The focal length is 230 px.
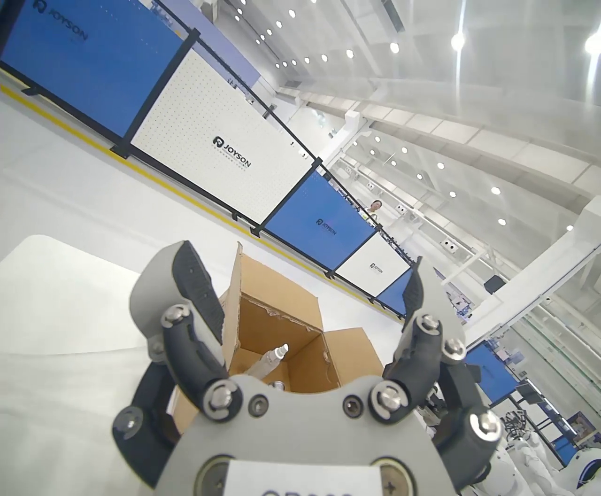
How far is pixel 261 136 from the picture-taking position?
2.176 meters

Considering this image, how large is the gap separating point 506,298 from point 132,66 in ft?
29.297

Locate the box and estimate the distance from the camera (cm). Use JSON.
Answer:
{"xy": [277, 319], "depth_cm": 56.3}

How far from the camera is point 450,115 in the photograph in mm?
8799

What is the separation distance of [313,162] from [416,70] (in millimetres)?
9744

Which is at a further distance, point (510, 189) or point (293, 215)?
point (510, 189)

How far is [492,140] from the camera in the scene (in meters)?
7.564

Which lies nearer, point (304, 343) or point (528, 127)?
point (304, 343)

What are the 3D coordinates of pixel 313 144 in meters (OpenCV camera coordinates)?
(0.324, -5.483, 11.870)

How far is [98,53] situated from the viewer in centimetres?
144.0

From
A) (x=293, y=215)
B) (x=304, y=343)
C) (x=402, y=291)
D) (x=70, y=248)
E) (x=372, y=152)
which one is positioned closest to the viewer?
(x=70, y=248)

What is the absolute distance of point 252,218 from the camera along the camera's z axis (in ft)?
8.762

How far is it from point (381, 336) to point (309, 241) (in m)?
1.915

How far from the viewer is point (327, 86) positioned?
1139.9 centimetres

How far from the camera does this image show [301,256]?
339.2 cm

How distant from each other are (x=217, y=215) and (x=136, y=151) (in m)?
0.881

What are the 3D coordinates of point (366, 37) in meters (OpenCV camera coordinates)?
(2.358, -8.483, 8.583)

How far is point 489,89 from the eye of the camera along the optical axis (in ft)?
22.933
